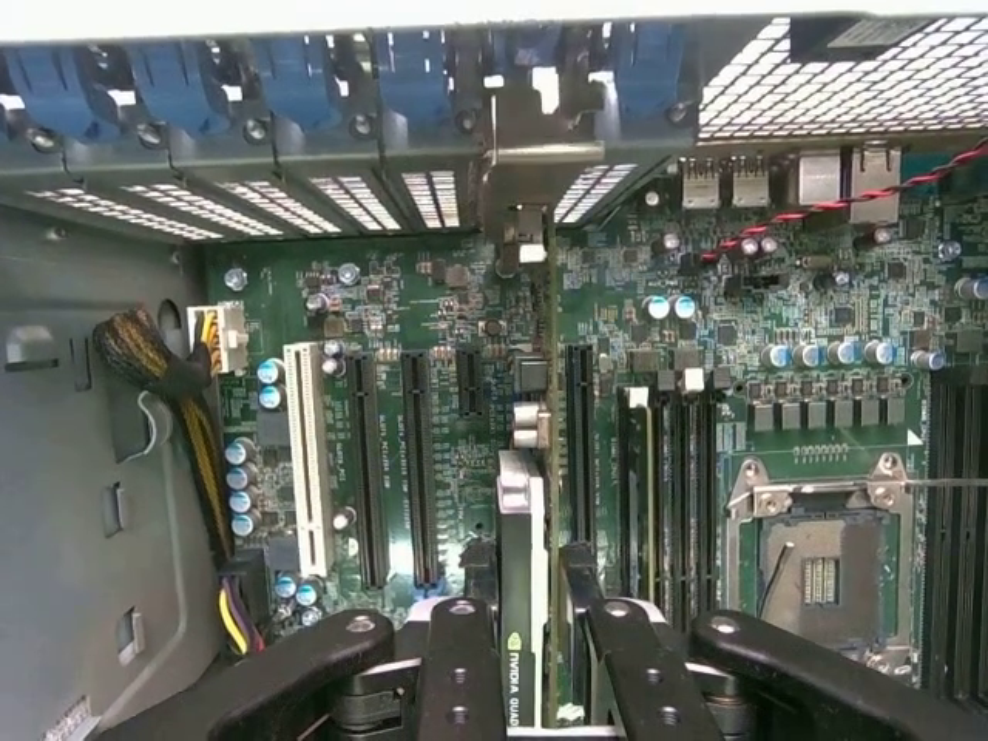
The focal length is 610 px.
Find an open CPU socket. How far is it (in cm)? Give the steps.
Pixel: (818, 571)
Edge pixels: (728, 566), (913, 563)
Size in the image = sqrt((913 - 728)^2 + (566 - 563)^2) = 185 px
Actual size ≈ 7.7 cm
Distance = focal length * actual size / size in the image = 610 * 7.7 / 185 = 25.4 cm
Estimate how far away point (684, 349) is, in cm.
23.2
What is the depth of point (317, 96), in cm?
10.7
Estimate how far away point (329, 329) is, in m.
0.229
